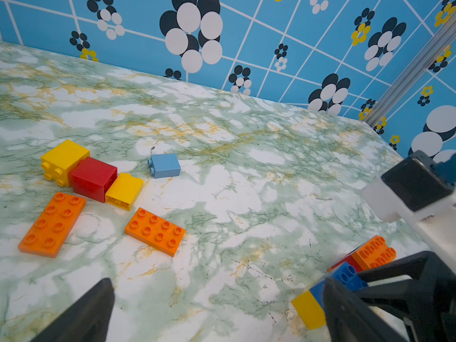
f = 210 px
Q1. If you slide a card upward over the picture from the bottom, which of the orange studded block at 43,239 or the yellow brick at 60,160 disappears later?
A1. the yellow brick

Q2. Panning which way, left or right, would be a mistake if you want the red plastic cube at 94,175 centred in the shot?
A2. right

Q3. If arms enter from the left and right edges of the photo and the nearer arm always does the grasp, should the left arm take the yellow brick at 60,160?
A3. yes

